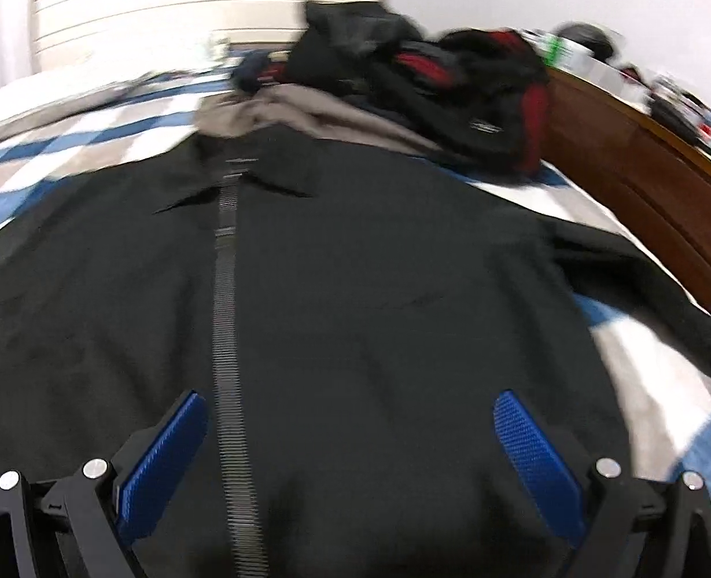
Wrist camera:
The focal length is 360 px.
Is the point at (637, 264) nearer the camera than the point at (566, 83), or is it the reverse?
The point at (637, 264) is closer.
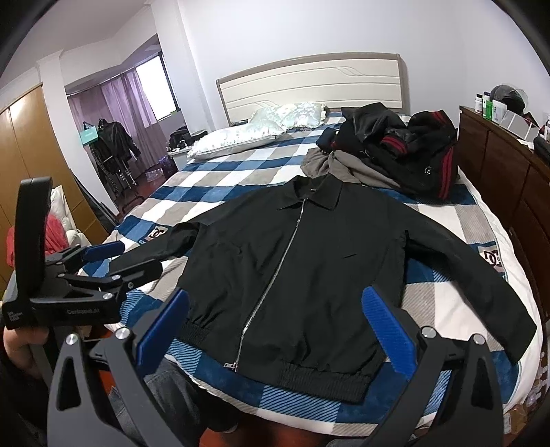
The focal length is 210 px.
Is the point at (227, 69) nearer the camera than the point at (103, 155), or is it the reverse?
The point at (227, 69) is closer.
